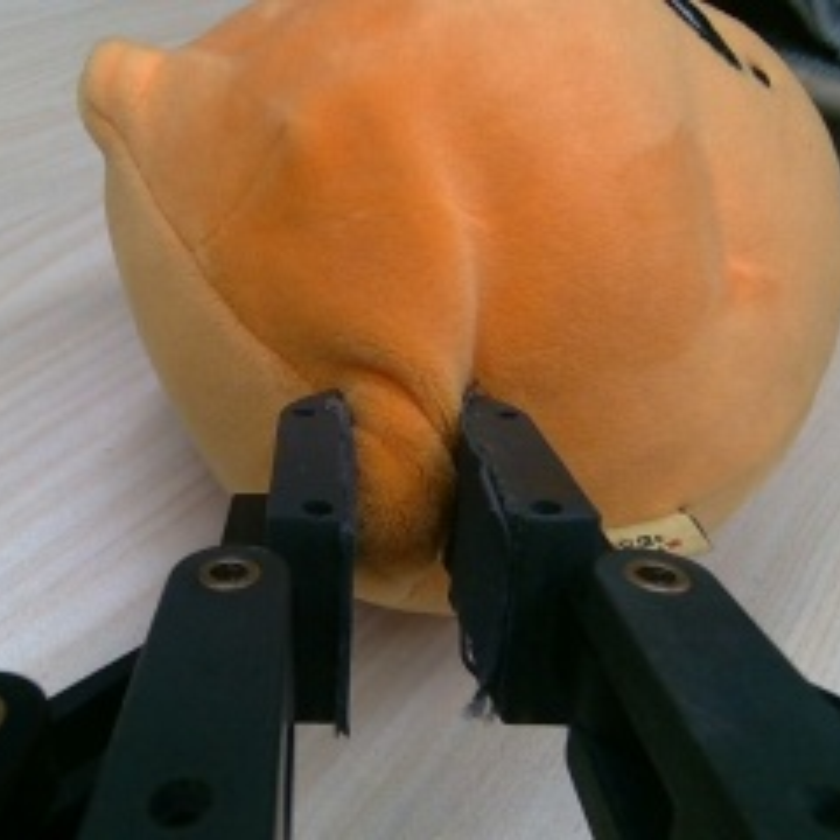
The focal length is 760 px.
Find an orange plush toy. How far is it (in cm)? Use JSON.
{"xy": [453, 197], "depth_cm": 9.3}
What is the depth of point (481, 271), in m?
0.095
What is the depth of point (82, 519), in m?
0.166
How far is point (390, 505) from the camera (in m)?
0.095
